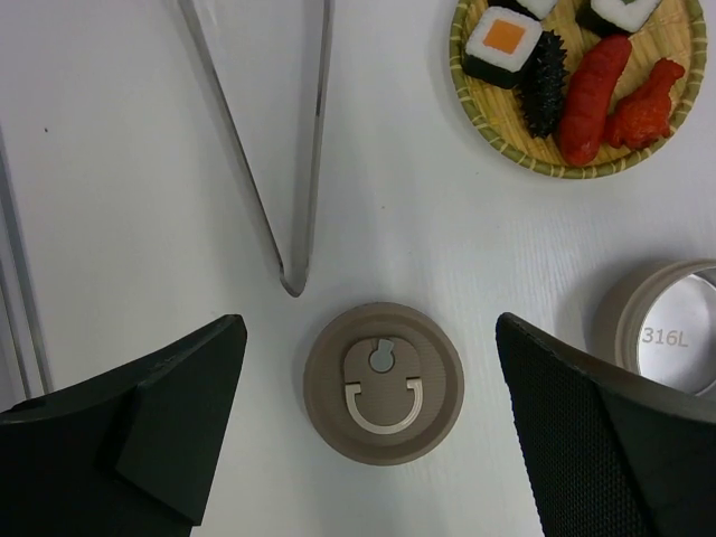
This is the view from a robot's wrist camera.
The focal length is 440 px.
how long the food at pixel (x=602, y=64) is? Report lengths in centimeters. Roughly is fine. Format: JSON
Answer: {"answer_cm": 9}
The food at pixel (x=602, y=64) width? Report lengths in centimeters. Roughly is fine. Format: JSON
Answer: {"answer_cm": 3}
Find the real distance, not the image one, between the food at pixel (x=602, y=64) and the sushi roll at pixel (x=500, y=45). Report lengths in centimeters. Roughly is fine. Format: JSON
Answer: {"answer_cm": 7}
